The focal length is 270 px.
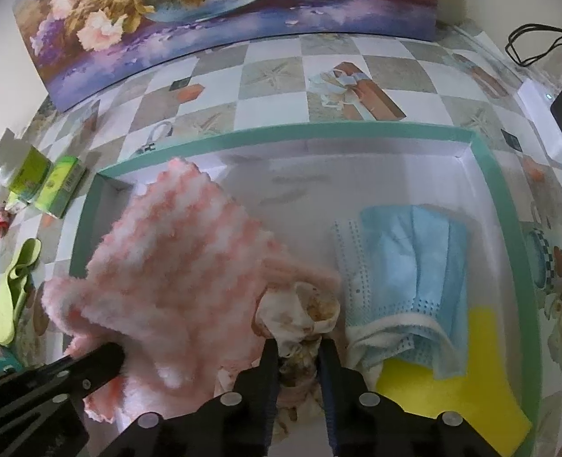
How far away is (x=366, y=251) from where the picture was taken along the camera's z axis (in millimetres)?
127

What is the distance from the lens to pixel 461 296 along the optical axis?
99 mm

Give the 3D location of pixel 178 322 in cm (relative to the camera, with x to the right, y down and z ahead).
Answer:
(-5.3, 4.6, 12.7)

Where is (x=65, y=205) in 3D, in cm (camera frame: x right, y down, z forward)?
(-22.6, -3.6, 22.2)

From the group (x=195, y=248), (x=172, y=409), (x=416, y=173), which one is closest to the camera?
(x=172, y=409)

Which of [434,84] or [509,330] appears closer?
[509,330]

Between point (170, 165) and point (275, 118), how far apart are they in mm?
95

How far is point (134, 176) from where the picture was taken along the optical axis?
19.6 centimetres

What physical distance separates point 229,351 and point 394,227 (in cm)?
10.5

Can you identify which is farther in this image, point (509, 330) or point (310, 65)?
point (310, 65)

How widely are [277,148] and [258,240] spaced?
6.9 cm

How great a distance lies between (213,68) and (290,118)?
0.139 m

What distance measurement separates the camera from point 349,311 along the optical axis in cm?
11.8

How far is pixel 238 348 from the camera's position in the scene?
0.132 meters

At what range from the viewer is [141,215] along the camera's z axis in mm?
143

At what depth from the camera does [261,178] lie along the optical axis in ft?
0.607

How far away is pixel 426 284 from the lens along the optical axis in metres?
0.101

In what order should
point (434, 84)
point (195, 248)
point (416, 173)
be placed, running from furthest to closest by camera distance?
point (434, 84) > point (416, 173) > point (195, 248)

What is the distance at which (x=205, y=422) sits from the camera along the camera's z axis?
59mm

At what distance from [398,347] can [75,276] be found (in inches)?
8.17

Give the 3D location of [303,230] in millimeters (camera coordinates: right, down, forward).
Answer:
(13, 1, 165)

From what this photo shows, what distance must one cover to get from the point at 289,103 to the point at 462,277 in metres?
0.187

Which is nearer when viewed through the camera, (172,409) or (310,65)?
(172,409)
